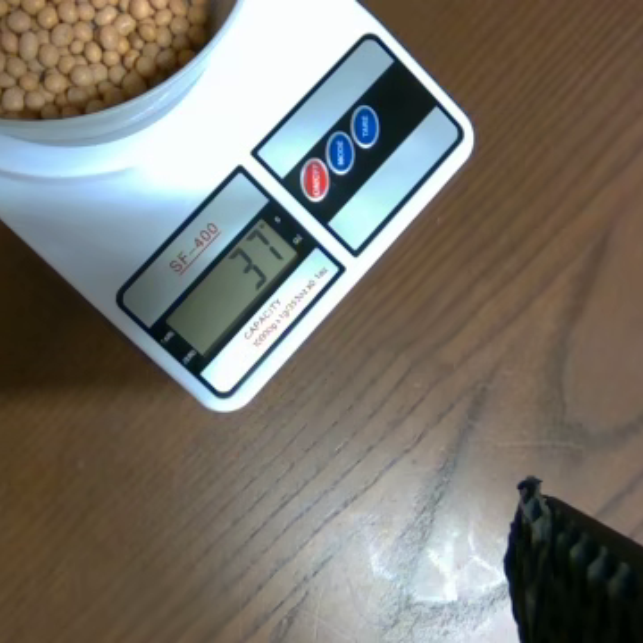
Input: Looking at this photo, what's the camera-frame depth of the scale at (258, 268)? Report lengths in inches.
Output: Depth: 8.4 inches.
